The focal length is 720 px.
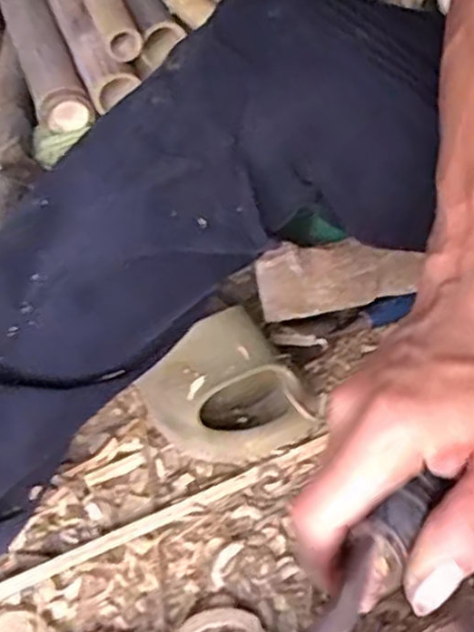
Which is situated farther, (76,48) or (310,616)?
(76,48)

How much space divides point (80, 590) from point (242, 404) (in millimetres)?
165

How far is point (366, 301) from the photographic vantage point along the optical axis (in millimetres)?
610

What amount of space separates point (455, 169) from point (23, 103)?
696mm

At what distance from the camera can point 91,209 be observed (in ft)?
1.622

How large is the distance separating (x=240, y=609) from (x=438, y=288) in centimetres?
26.0

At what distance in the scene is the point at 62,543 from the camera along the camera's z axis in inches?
19.76

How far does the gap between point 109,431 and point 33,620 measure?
148 mm

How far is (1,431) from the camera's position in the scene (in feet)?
1.531

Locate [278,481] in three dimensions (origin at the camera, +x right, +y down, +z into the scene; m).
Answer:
(0.030, 0.115, 0.517)

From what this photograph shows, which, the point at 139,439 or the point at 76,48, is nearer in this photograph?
the point at 139,439

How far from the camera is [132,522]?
503mm

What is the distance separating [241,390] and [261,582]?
0.139 m

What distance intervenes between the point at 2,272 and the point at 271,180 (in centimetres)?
19.3

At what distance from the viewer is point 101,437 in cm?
57.0

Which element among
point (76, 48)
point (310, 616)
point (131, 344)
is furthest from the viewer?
point (76, 48)

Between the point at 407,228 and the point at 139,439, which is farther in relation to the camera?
the point at 139,439

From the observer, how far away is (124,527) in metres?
0.500

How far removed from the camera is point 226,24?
0.480 meters

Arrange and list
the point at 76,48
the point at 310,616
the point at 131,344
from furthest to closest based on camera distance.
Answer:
the point at 76,48 > the point at 131,344 > the point at 310,616

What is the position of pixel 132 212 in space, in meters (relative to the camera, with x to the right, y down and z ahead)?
(-0.069, -0.070, 0.482)

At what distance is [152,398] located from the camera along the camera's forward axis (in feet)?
1.734

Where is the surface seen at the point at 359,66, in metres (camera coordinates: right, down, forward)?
(0.076, -0.155, 0.433)
